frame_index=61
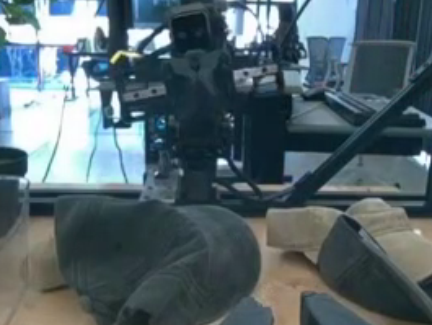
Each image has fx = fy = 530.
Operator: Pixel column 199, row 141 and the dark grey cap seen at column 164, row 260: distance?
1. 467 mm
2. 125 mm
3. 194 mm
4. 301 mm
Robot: 4. 301 mm
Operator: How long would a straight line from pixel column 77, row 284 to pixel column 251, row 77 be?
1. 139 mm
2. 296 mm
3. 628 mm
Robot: 2. 296 mm
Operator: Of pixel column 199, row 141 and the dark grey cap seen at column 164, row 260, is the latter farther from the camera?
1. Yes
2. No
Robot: 2. No
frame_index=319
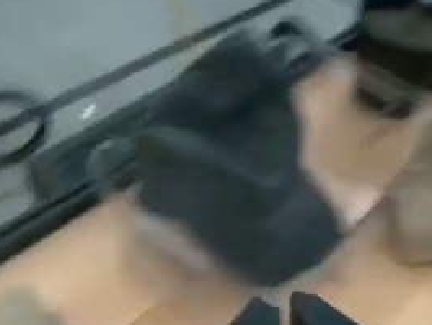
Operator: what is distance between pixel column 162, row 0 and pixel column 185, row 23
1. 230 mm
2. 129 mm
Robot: 1. 230 mm
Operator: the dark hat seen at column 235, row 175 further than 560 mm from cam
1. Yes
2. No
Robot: 2. No
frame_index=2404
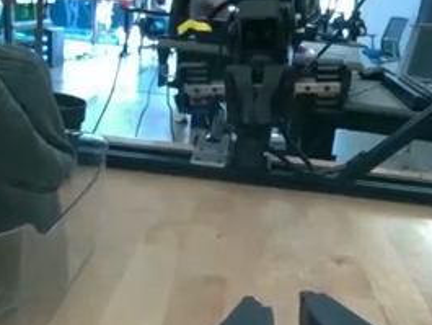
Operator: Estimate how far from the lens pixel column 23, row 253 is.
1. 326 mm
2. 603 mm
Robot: 1. 326 mm
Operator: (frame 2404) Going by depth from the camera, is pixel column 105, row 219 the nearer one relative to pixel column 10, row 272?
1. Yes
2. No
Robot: 2. No
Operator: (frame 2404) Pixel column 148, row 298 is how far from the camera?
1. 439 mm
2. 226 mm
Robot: 1. 439 mm
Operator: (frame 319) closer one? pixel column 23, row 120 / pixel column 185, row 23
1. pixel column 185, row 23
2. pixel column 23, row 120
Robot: 2. pixel column 23, row 120
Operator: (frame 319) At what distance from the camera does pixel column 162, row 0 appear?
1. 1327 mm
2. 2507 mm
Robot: 2. 2507 mm
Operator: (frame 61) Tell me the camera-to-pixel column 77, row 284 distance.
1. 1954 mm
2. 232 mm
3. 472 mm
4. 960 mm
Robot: 3. 472 mm
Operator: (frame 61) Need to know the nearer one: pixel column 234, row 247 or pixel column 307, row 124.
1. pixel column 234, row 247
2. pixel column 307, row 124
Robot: 1. pixel column 234, row 247
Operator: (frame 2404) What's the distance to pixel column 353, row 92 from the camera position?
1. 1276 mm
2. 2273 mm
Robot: 1. 1276 mm
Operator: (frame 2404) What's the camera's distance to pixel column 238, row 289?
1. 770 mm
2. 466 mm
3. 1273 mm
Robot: 2. 466 mm
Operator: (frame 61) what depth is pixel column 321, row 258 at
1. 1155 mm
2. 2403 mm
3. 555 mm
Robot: 3. 555 mm
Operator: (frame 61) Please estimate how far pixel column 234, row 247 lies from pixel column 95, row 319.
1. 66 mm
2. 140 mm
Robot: 2. 140 mm
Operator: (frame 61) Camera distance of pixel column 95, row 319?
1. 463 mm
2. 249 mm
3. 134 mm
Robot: 1. 463 mm
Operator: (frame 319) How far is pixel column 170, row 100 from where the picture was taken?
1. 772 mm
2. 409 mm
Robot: 2. 409 mm
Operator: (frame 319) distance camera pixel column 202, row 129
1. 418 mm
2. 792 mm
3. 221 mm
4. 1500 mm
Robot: 1. 418 mm
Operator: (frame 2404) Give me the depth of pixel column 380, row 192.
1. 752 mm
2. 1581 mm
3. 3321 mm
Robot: 1. 752 mm
